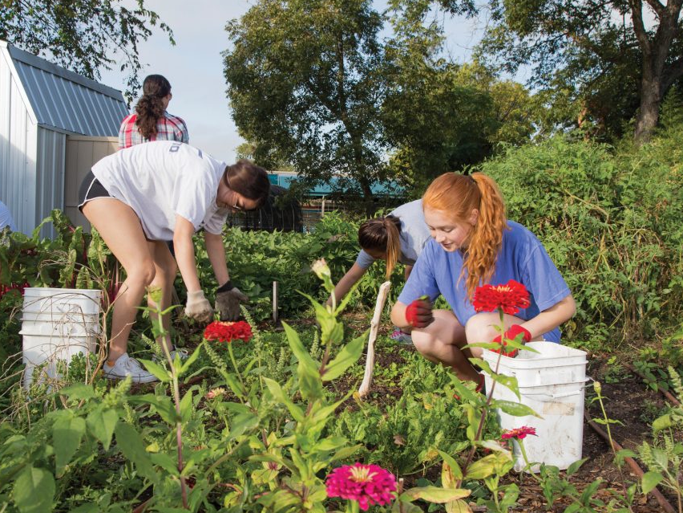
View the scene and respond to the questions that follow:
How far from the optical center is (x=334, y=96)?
15561 millimetres

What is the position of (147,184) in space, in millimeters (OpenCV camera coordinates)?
(-863, -320, 2817)

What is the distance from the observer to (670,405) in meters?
2.95

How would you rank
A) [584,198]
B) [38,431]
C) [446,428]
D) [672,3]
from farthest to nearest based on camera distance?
1. [672,3]
2. [584,198]
3. [446,428]
4. [38,431]

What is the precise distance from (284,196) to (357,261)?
39.0ft

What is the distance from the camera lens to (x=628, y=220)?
12.9 ft

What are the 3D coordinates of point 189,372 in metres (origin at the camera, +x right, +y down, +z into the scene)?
(-0.70, 0.53, 2.92)

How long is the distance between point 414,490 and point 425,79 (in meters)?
14.8

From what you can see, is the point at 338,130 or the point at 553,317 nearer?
the point at 553,317

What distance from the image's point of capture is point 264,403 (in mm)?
1459

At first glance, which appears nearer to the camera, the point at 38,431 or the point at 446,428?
the point at 38,431

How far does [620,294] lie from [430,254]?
1.87 m

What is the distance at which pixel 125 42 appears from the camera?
16.4 meters

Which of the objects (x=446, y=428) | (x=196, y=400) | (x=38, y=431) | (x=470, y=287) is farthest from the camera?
(x=470, y=287)

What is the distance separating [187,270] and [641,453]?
1.73m

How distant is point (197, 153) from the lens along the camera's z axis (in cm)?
280

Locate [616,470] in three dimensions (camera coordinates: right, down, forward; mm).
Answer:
(921, 714, 2179)

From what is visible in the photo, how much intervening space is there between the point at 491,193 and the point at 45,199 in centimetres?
758

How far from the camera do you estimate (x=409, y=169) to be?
16424 millimetres

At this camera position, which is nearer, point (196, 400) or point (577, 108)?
point (196, 400)

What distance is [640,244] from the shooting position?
13.3 ft

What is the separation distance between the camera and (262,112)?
15432 mm

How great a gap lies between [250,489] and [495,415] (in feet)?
2.86
